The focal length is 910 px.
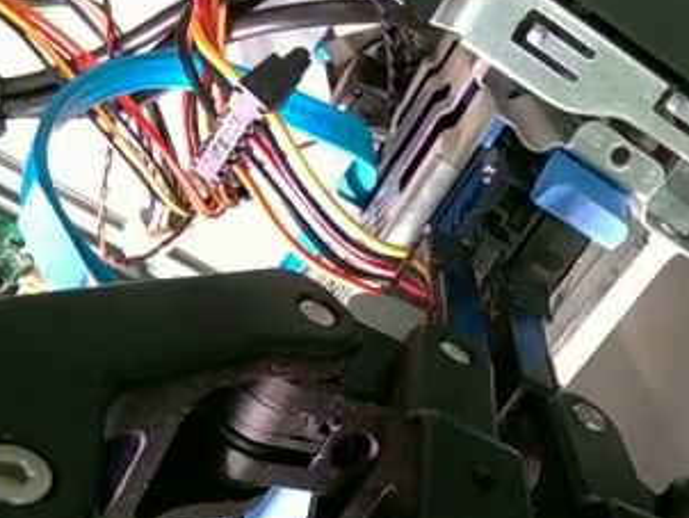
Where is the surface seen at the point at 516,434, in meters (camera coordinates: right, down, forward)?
(0.025, 0.025, 0.127)

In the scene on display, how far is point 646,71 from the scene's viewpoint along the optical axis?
13.3 centimetres

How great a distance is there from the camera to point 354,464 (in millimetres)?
114

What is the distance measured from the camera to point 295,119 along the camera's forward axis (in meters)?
0.196

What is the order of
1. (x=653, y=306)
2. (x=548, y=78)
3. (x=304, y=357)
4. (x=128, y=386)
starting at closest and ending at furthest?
1. (x=128, y=386)
2. (x=304, y=357)
3. (x=548, y=78)
4. (x=653, y=306)

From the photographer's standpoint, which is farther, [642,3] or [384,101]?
[384,101]

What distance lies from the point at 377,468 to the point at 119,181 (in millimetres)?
229

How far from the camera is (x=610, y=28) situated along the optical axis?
13.1 cm

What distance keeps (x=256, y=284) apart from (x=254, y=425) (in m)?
0.017

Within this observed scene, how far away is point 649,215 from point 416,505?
9.1 centimetres

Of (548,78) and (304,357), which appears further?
(548,78)

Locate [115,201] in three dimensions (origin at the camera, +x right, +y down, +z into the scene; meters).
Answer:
(-0.076, -0.018, 0.314)

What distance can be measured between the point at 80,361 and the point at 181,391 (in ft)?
0.041

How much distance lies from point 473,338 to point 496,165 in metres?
0.041

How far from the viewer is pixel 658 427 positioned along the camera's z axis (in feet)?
0.766

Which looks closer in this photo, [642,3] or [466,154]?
[642,3]

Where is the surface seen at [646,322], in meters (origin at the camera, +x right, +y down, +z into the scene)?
(0.094, 0.020, 0.274)

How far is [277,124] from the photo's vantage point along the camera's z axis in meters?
0.145

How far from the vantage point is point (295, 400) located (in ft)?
0.358

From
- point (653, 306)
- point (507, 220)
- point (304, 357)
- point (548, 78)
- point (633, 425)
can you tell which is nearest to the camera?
point (304, 357)

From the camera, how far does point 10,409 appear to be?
2.97 inches

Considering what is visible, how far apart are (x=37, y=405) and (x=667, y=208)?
0.118m

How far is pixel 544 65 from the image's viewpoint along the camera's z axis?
134 millimetres
